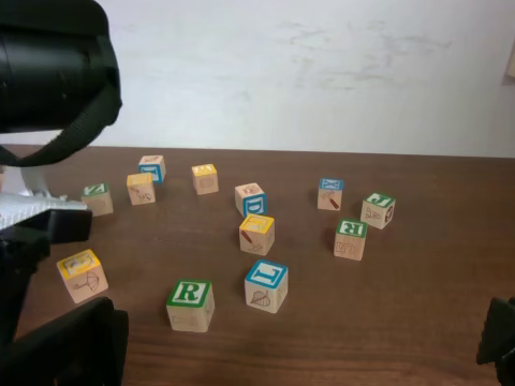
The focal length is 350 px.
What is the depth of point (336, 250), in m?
0.39
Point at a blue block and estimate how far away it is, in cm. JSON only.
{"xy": [267, 284], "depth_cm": 30.6}
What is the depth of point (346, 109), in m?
0.62
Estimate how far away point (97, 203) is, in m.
0.45
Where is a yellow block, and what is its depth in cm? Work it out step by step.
Location: (256, 233)
Endpoints: (256, 214), (256, 254)
Apparent size = 254 - 214 = 40 px
Real size: about 4.4 cm
Distance = focal length * real size / apparent size = 350 * 4.4 / 40 = 38.5 cm
